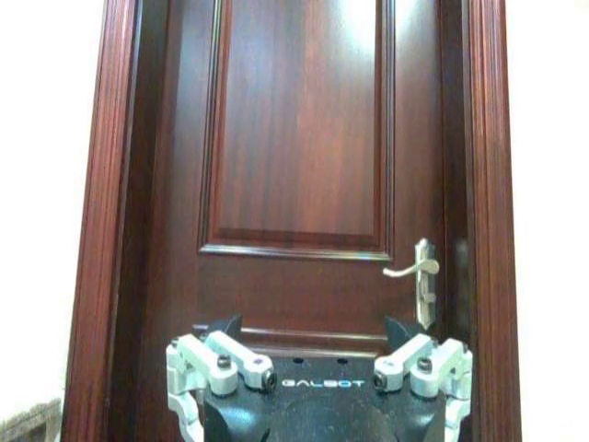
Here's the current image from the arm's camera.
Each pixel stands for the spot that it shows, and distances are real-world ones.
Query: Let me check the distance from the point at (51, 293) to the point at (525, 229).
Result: They're about 91.2 centimetres apart.
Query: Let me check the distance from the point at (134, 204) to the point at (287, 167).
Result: They're about 33.2 centimetres apart.
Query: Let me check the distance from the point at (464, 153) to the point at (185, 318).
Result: They're about 64.6 centimetres apart.
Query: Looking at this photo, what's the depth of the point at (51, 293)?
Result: The point at (51, 293) sits about 56.7 centimetres away.
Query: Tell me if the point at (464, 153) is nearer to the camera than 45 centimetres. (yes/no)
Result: no
